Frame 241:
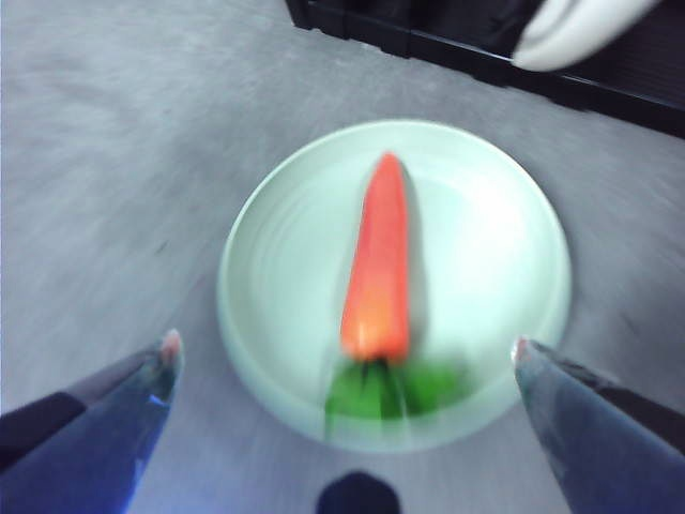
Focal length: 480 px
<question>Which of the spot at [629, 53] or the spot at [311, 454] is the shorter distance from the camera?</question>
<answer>spot at [311, 454]</answer>
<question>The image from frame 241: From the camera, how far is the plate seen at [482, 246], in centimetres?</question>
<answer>29</answer>
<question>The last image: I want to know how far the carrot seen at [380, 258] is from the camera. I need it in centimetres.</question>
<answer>27</answer>
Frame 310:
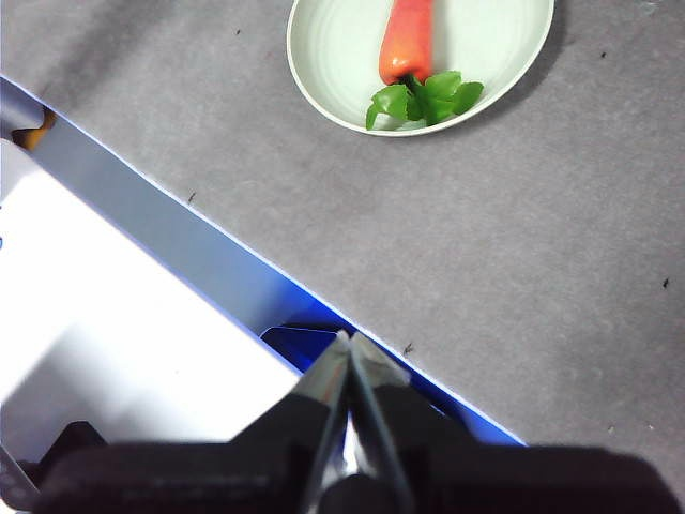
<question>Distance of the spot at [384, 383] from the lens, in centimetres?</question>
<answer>10</answer>
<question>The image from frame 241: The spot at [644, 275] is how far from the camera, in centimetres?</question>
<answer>27</answer>
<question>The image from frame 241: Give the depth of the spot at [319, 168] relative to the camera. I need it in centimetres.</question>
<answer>32</answer>
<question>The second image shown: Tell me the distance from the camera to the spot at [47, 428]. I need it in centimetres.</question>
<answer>39</answer>
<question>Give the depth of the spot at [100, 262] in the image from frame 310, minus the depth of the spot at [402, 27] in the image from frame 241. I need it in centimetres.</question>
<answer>7</answer>
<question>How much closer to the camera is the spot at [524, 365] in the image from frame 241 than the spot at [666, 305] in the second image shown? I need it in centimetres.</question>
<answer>18</answer>
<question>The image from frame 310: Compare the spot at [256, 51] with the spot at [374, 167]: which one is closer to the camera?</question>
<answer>spot at [374, 167]</answer>
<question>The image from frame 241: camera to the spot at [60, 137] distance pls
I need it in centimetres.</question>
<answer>40</answer>
